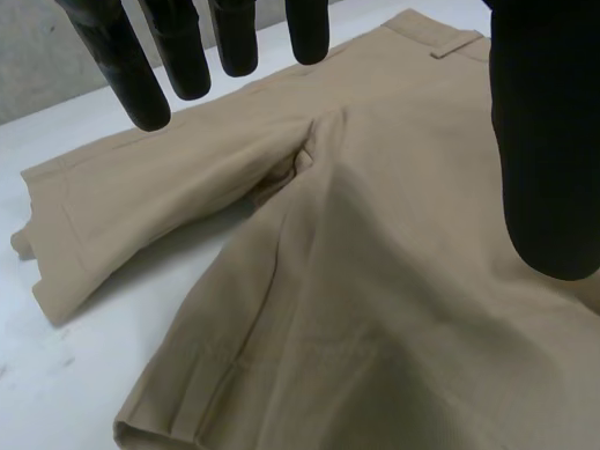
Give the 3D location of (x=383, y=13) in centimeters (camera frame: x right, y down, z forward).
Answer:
(12.9, -32.9, 68.7)

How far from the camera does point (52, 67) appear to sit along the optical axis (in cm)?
68.5

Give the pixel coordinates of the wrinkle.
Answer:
(291, 159)

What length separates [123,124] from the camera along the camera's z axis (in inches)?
23.51

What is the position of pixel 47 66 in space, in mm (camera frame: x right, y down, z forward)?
(-378, -238, 682)

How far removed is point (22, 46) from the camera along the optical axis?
2.158 ft

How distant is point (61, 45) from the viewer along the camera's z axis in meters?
0.677

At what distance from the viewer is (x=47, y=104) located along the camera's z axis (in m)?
0.703

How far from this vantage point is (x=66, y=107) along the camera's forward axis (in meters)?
0.686

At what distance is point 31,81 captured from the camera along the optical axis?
0.682m

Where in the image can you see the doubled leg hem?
(164, 443)

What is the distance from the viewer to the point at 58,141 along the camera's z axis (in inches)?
22.81
